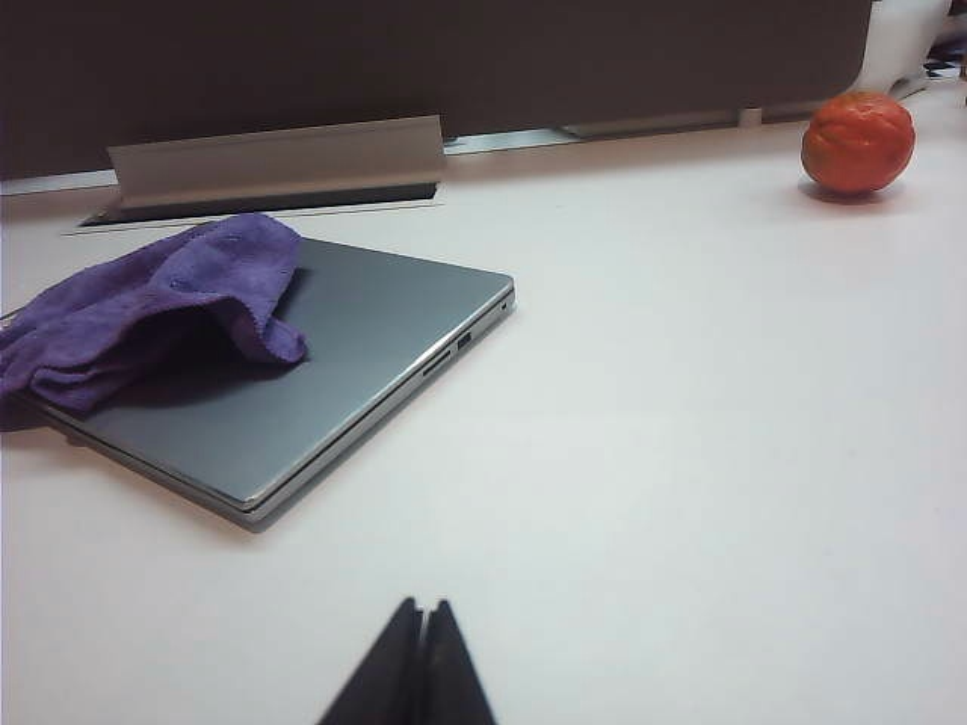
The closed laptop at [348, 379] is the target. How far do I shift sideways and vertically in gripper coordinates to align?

left 7.3cm; down 11.8cm

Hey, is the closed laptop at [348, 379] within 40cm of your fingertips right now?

yes

